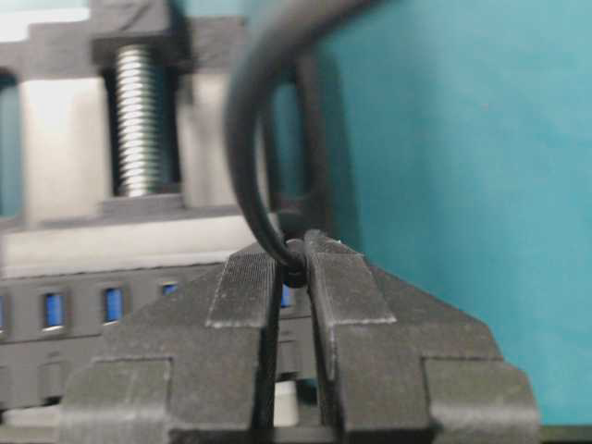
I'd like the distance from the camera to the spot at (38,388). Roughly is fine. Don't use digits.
eight inches

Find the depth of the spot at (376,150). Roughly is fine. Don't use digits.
twelve inches

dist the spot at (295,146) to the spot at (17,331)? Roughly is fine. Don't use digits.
six inches

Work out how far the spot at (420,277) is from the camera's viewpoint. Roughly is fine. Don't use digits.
eleven inches

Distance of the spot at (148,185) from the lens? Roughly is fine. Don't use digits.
nine inches

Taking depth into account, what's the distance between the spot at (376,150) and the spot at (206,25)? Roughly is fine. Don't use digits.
four inches

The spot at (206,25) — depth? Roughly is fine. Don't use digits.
ten inches

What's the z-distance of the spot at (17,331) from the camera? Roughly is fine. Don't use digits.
eight inches

